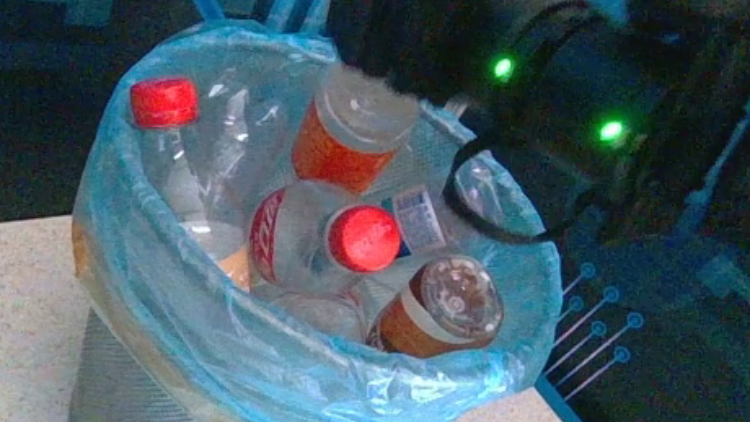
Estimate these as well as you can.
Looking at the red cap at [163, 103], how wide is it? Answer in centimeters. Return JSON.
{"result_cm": 3.0}

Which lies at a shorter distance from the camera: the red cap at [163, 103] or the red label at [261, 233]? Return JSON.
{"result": "red cap"}

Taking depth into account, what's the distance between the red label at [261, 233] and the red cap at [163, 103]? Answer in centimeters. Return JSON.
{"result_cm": 9.1}

